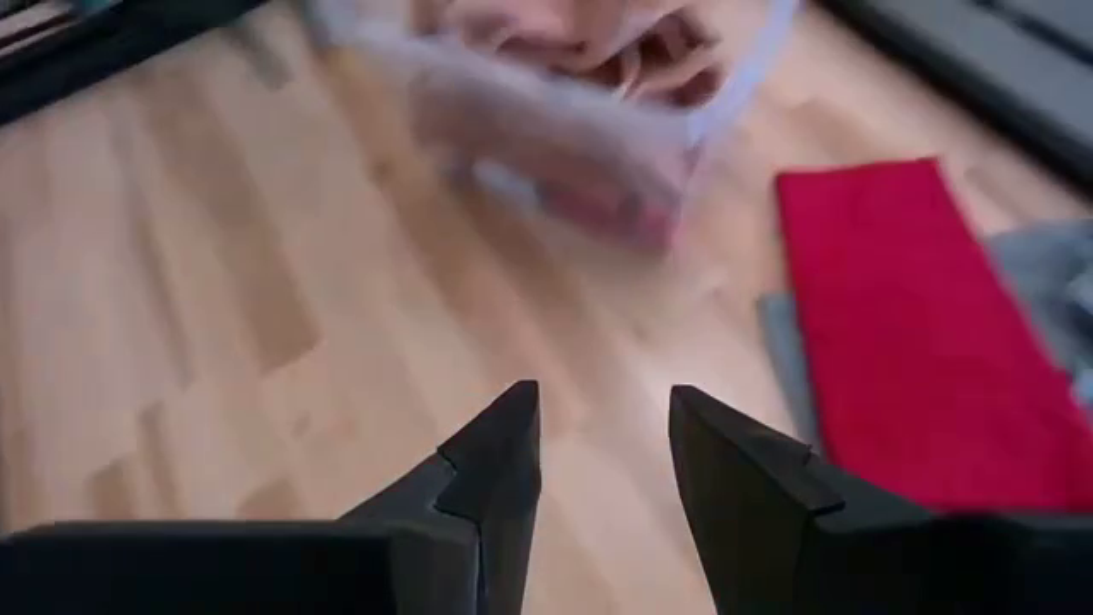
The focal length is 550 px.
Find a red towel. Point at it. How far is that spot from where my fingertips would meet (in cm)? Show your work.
Where the fingertips would meet: at (606, 406), depth ≈ 10.9 cm
Red towel: at (904, 325), depth ≈ 33.3 cm
Forward = object depth - fingertip depth = 33.3 - 10.9 = 22.4 cm
Right of the fingertips ≈ 20.3 cm
Down from the fingertips ≈ -1.1 cm
Straight-line distance = sqrt(forward^2 + right^2 + down^2) = sqrt(22.4^2 + 20.3^2 + (-1.1)^2) = 30.2 cm
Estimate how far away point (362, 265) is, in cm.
41.7
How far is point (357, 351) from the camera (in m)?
0.39
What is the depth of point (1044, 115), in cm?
38.3
